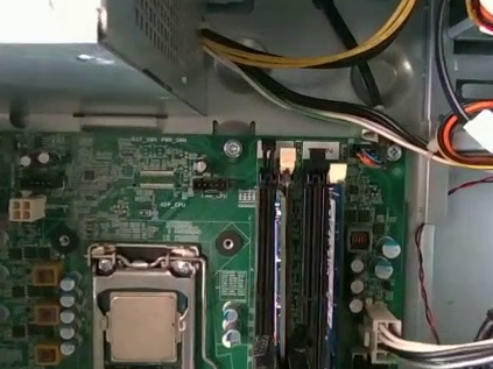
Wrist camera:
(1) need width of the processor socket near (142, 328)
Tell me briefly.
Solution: I'd estimate 3.3 cm.
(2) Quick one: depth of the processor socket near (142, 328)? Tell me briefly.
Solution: I'd say 20.7 cm.
